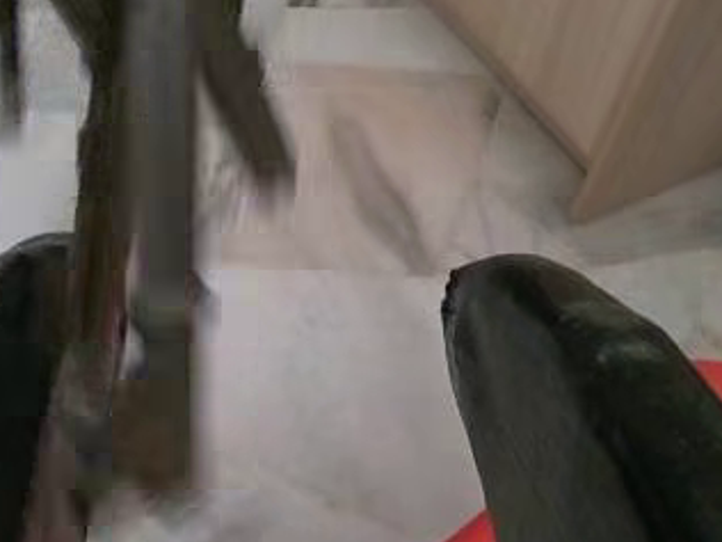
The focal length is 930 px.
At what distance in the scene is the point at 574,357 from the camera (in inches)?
2.94

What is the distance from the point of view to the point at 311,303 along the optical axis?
993mm

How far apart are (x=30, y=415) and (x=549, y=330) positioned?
0.043m

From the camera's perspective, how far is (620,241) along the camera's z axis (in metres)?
1.069

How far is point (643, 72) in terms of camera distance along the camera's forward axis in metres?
0.904

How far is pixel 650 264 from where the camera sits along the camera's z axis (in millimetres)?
1055

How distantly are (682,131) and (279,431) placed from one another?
0.525m

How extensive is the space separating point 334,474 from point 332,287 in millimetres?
215

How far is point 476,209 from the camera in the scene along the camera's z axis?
1082 millimetres

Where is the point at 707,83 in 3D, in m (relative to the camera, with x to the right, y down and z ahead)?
(0.341, -0.186, 0.969)

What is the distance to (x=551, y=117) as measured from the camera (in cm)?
104.7

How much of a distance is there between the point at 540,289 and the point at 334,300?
912 millimetres

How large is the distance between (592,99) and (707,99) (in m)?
0.119

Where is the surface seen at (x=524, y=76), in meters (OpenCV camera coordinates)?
(0.179, -0.216, 1.067)

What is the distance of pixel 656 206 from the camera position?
3.619 feet

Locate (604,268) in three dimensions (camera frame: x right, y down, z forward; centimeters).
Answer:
(26.2, -0.1, 104.7)

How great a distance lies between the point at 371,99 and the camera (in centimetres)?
116.9
